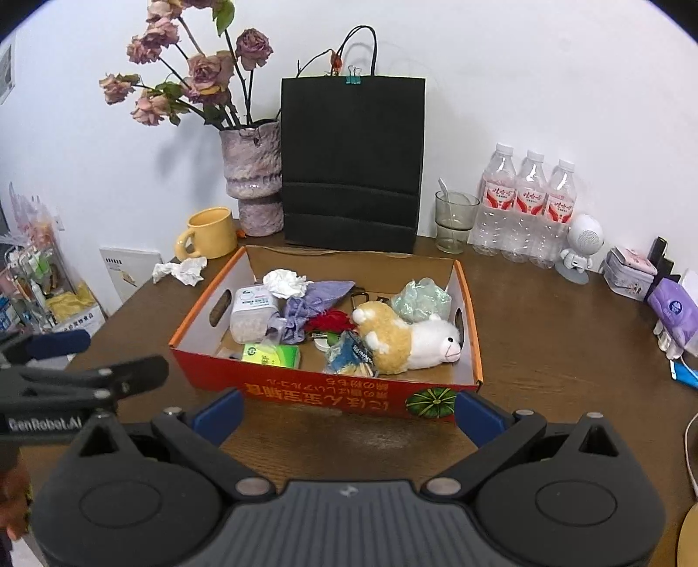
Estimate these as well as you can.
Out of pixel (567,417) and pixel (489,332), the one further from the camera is pixel (489,332).
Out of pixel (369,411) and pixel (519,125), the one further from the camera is pixel (519,125).
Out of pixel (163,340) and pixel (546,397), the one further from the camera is pixel (163,340).
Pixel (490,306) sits 489 mm from the camera.
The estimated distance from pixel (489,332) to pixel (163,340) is 485 mm.
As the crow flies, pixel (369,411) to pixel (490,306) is 282 mm.
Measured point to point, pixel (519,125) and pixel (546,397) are 479 mm apart.
